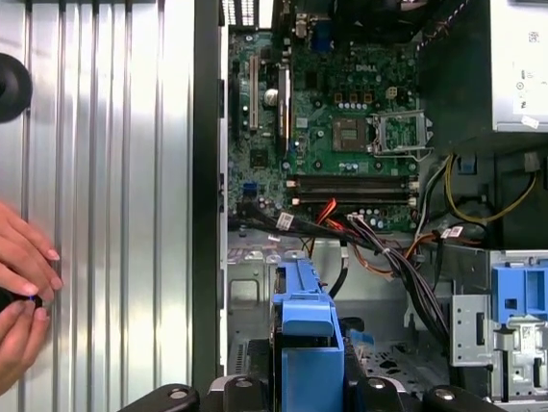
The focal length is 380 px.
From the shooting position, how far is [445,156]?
1.567 ft

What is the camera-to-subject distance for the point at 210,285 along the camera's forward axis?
0.30 metres

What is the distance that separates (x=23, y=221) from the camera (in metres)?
0.45

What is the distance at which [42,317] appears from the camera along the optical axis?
434 millimetres

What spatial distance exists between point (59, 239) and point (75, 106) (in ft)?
0.54

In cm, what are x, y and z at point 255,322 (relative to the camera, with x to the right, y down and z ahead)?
(-2.3, 14.4, 46.9)

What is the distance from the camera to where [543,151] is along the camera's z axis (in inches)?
15.28

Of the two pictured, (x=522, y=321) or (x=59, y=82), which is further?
(x=59, y=82)

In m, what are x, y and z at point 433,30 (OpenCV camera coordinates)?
(0.184, -0.203, 0.434)

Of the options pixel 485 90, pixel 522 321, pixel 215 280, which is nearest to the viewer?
pixel 215 280

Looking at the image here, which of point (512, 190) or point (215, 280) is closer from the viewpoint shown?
point (215, 280)

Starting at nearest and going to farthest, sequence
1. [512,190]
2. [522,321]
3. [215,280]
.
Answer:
1. [215,280]
2. [522,321]
3. [512,190]

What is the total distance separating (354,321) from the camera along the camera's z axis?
0.31 meters

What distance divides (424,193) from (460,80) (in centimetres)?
14.5

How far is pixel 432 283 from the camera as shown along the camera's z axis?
0.42m

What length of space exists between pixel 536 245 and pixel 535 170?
81mm

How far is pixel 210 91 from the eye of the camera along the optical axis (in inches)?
11.82

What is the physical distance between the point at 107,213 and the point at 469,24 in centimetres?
45.0

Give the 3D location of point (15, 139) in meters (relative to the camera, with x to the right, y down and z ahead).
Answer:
(-0.313, -0.081, 0.462)

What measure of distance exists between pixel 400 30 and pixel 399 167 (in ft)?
0.51

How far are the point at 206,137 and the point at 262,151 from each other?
6.44 inches

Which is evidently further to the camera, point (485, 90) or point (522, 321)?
point (485, 90)

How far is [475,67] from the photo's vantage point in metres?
0.36
